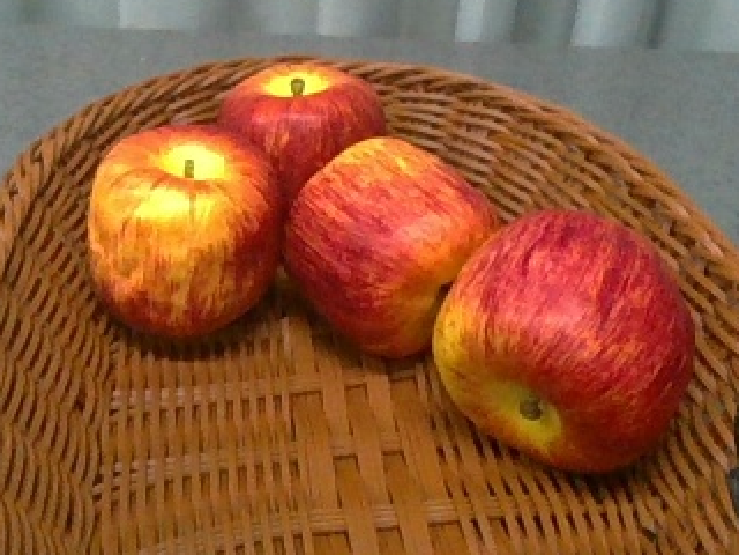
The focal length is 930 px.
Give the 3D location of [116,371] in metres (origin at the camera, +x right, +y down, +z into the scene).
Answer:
(-0.087, 0.032, 0.311)

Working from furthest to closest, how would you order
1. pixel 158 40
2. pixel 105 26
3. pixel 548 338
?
pixel 105 26, pixel 158 40, pixel 548 338

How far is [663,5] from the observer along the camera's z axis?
26.56 inches

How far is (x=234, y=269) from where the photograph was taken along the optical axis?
29.7cm

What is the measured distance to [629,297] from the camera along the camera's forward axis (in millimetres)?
253

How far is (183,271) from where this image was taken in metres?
0.290

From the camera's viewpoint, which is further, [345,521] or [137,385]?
[137,385]

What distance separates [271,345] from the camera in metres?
0.328

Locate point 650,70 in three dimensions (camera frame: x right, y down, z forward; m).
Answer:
(0.185, -0.138, 0.630)

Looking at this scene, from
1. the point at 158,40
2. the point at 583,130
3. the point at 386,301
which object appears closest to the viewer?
the point at 386,301

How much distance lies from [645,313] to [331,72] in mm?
174

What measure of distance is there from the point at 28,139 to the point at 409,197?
265 millimetres

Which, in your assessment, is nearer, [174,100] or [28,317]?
[28,317]

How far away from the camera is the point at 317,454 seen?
11.31 inches

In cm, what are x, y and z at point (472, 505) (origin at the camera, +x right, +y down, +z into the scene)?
(2.9, 6.5, 27.6)

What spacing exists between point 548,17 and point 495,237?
0.452 m

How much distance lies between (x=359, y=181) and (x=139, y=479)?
0.379ft

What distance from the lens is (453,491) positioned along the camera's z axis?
0.917 feet

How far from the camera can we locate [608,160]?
36.4 centimetres

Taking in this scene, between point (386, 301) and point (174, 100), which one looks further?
point (174, 100)

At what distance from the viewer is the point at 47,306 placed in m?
0.287

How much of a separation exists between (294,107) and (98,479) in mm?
153

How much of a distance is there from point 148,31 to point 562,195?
0.367 metres
